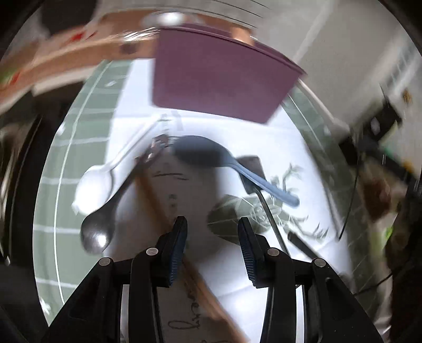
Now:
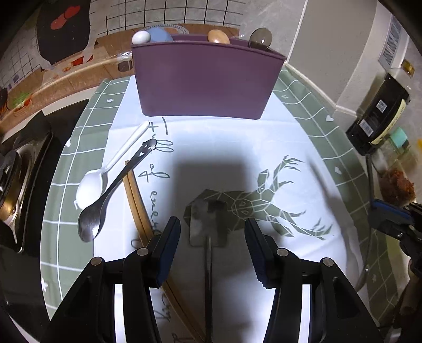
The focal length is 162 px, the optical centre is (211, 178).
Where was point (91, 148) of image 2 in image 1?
[90, 139]
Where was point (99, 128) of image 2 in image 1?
[99, 115]
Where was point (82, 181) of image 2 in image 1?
[83, 179]
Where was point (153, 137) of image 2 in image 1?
[165, 132]
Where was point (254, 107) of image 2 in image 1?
[265, 113]
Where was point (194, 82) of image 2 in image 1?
[216, 80]
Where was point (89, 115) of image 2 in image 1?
[86, 99]
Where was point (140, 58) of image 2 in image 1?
[163, 42]
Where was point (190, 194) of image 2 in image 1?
[211, 199]
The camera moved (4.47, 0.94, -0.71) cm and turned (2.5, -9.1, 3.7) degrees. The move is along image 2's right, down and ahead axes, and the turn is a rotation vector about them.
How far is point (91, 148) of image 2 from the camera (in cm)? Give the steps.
Match in image 1: (90, 139)
Lens distortion: too large to triangulate
Estimated depth ≈ 16.4 cm
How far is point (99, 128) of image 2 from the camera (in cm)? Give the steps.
Match in image 1: (99, 115)
Lens distortion: too large to triangulate
Estimated depth ≈ 18.3 cm
